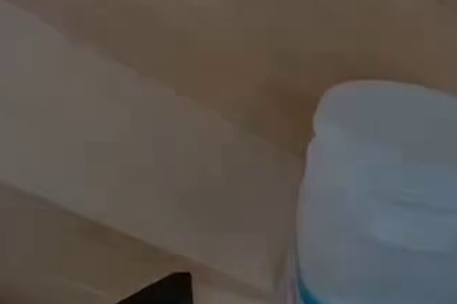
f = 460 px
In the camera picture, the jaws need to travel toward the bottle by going up.
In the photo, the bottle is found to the right of the gripper.
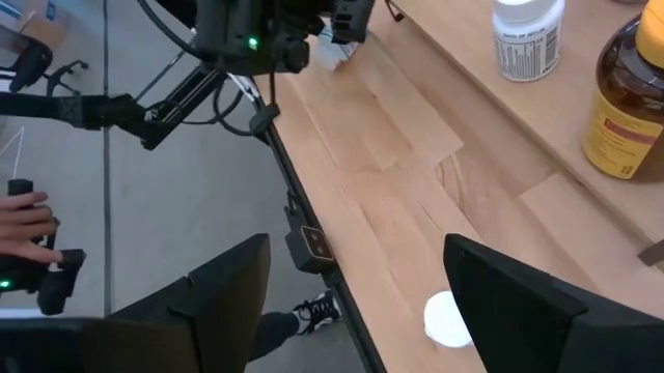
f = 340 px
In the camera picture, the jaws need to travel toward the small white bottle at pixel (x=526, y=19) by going up.
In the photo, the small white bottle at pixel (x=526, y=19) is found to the right of the gripper.
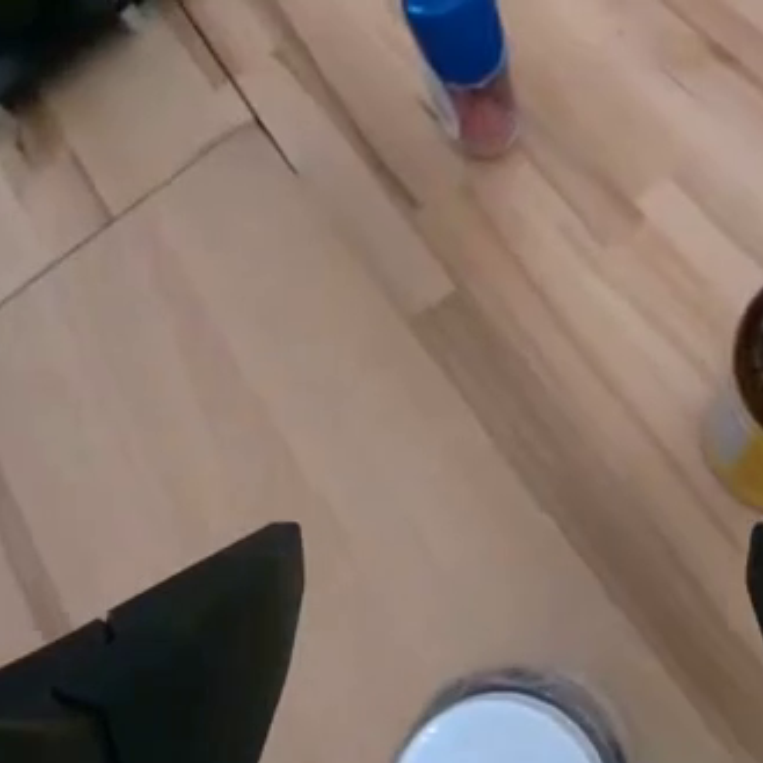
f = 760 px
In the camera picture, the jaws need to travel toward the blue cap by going up.
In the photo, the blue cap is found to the left of the gripper.
